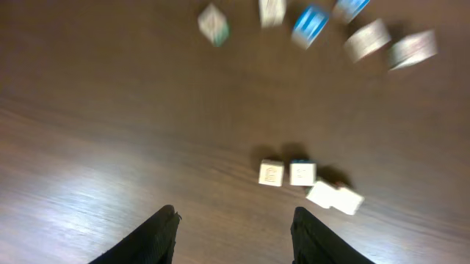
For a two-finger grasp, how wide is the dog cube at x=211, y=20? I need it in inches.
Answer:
Roughly 1.9 inches.
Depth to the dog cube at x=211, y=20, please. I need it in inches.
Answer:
Roughly 12.8 inches.
